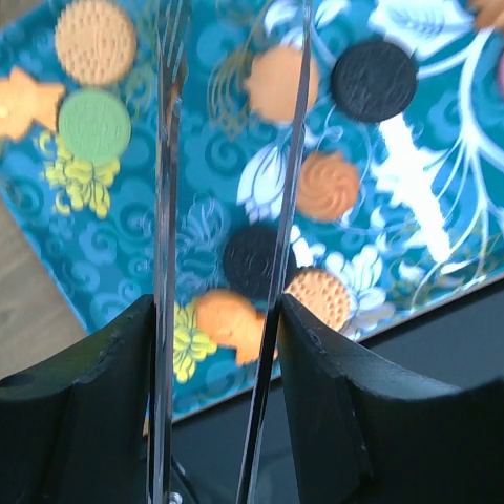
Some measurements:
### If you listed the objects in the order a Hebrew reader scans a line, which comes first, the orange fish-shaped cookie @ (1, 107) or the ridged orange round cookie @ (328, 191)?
The ridged orange round cookie.

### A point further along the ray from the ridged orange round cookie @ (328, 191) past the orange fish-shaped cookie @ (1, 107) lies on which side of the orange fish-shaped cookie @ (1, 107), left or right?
Left.

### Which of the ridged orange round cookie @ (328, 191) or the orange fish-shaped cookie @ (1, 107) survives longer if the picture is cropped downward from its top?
The ridged orange round cookie.

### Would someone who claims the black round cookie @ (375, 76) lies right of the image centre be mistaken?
No.

